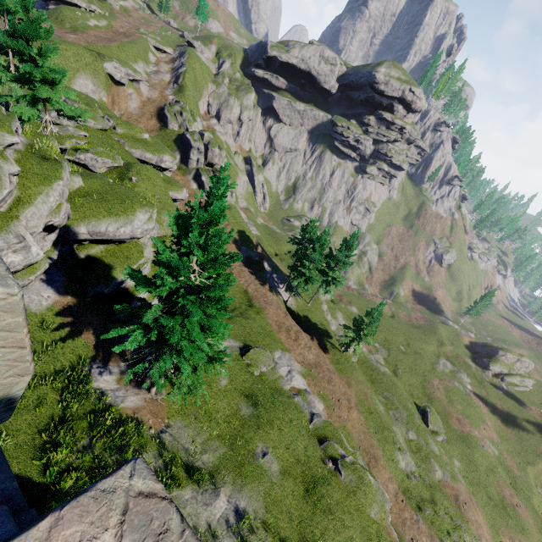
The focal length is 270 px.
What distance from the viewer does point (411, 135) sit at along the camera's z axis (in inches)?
2948

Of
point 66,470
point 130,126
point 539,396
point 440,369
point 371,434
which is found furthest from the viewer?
point 539,396

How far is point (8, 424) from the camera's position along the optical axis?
10.1 m

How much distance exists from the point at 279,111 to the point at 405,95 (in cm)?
3159

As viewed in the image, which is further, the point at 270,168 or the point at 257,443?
the point at 270,168

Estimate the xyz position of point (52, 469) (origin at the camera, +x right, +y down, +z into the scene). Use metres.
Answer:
(-7.93, 7.23, 9.86)

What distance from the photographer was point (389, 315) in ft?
212

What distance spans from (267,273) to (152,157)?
22.1 meters

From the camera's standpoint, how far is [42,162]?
14.8 metres

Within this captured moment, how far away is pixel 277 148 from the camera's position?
243 feet

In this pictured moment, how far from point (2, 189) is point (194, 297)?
927cm

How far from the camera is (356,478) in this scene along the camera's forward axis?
65.7ft

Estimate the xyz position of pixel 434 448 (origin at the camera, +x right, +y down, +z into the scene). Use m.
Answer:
(21.26, 23.14, 35.34)

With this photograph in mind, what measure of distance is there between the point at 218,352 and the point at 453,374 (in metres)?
58.6

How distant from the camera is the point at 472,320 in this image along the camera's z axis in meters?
79.2

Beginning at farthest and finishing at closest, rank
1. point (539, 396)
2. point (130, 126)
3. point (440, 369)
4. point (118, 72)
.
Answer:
point (539, 396)
point (440, 369)
point (118, 72)
point (130, 126)

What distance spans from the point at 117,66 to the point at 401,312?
76.1 metres

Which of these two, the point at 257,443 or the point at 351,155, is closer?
the point at 257,443

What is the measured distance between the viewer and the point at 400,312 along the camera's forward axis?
67812 millimetres

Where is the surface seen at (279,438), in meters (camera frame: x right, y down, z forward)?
(0.65, 12.27, 19.88)

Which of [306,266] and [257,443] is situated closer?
[257,443]

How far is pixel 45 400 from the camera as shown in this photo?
11.4m

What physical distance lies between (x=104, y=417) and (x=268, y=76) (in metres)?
82.0
